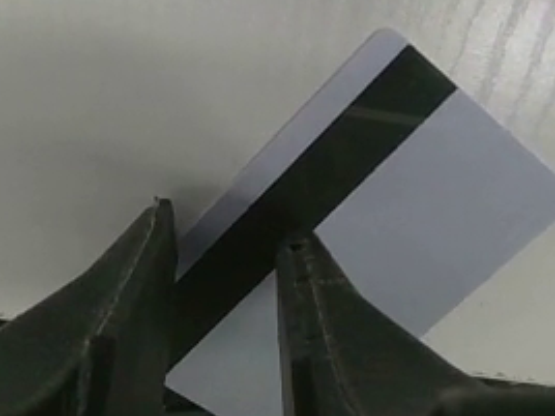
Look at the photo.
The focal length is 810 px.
depth to pixel column 409, row 317	16.7 cm
pixel column 44, row 253 camera distance	15.2 cm
nearest pick (pixel column 117, row 301, pixel column 344, row 13)	pixel column 117, row 301
straight-line distance pixel column 475, row 90 to pixel column 71, row 203	7.5 cm
